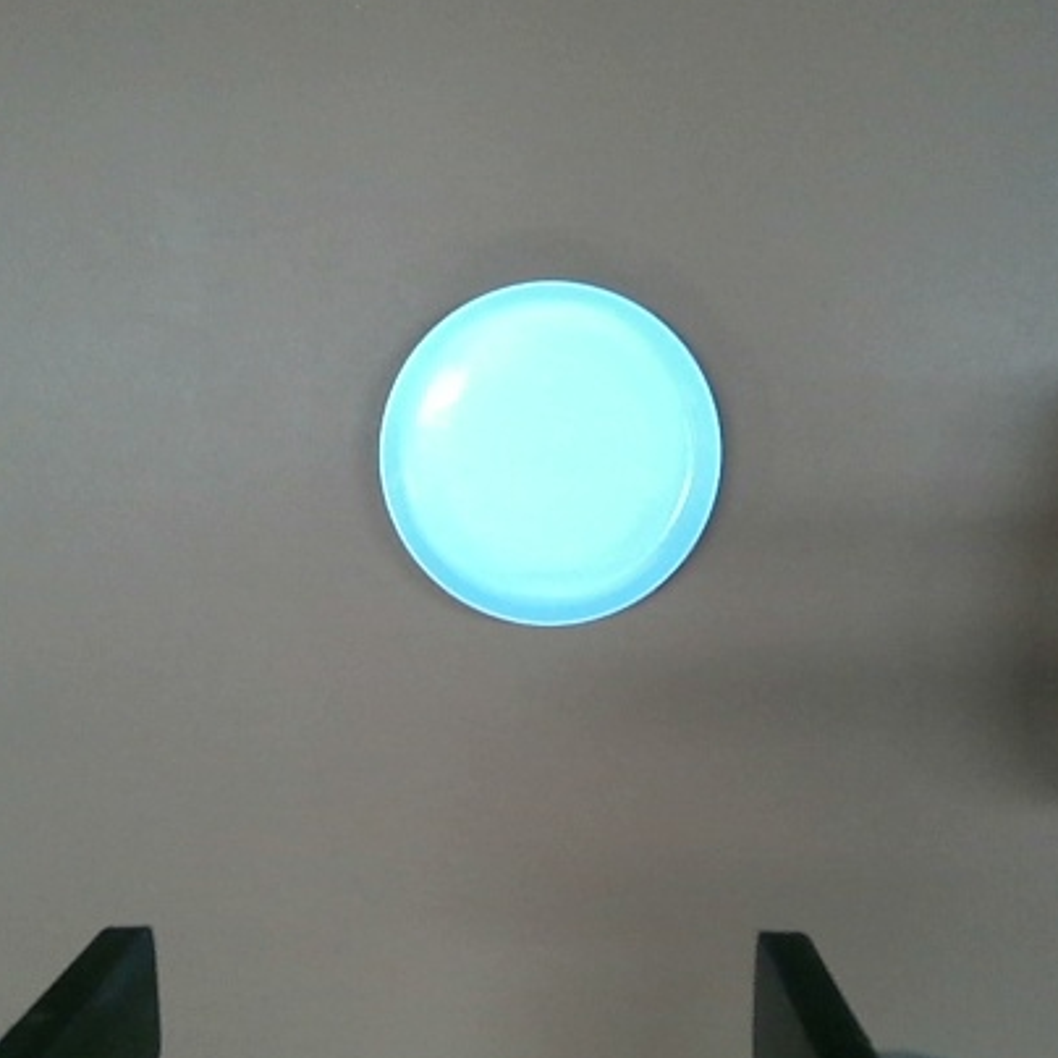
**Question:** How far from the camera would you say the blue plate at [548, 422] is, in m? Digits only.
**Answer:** 0.562

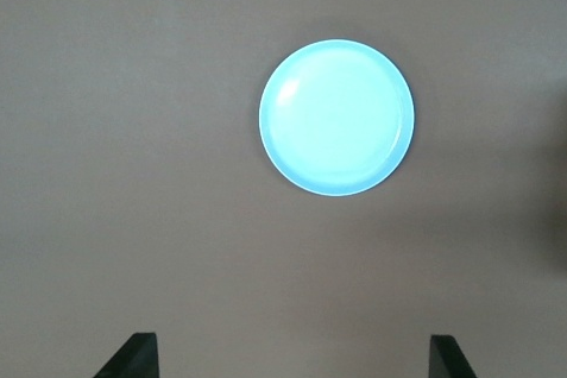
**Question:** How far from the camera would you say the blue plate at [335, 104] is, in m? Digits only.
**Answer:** 0.562

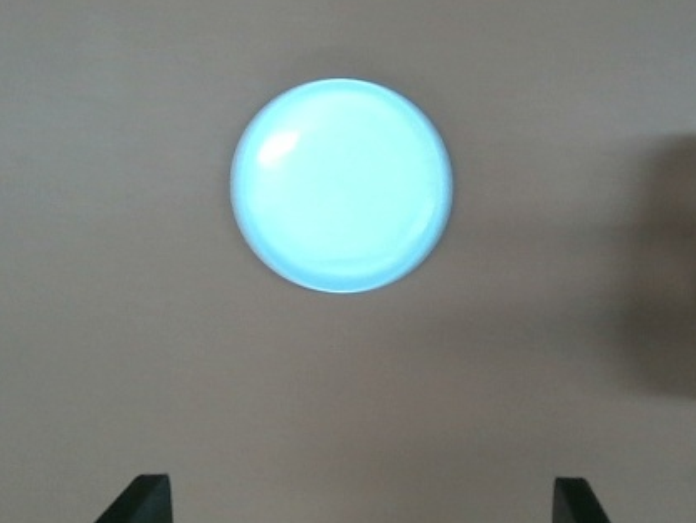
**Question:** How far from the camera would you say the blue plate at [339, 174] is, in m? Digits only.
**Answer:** 0.576

